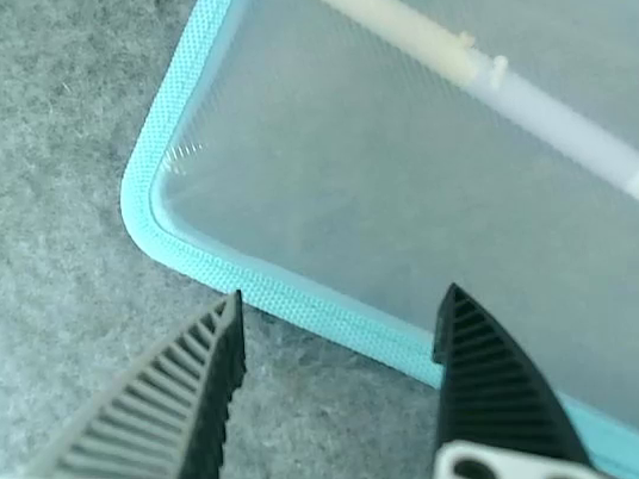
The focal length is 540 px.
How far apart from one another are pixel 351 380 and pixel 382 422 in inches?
0.61

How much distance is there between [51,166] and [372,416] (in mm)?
129

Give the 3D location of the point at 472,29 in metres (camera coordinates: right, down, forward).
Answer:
(0.049, -0.067, 0.174)

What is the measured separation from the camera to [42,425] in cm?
16.5

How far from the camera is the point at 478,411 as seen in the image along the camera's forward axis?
0.090m

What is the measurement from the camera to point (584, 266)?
0.169 meters

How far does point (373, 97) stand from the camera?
172 millimetres

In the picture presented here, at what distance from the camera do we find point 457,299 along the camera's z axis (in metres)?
0.125

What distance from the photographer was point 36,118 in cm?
17.4

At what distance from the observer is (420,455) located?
6.46 inches

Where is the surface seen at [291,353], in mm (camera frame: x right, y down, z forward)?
(-9, 35, 166)

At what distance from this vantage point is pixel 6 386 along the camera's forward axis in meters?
0.166

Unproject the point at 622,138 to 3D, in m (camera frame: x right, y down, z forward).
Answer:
(0.094, -0.031, 0.172)

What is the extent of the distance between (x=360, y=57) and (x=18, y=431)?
0.159 metres

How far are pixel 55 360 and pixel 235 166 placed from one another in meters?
0.083

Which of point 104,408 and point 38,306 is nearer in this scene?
point 104,408

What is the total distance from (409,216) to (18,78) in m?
0.135

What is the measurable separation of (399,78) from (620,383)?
0.115m

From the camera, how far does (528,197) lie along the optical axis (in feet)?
0.558

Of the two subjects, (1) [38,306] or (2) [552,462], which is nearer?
(2) [552,462]
